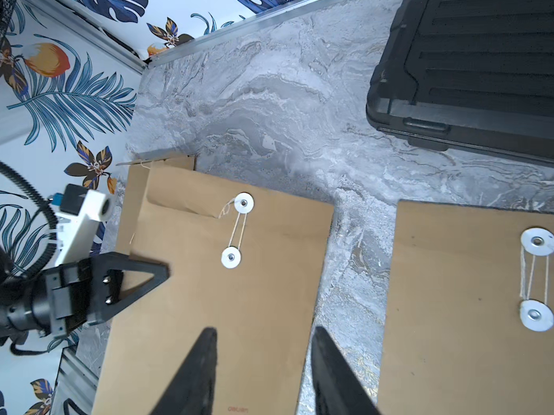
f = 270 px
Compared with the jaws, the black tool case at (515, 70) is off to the right.
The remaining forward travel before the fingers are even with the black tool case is 189 millimetres.
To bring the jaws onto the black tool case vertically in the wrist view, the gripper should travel 73 millimetres up.
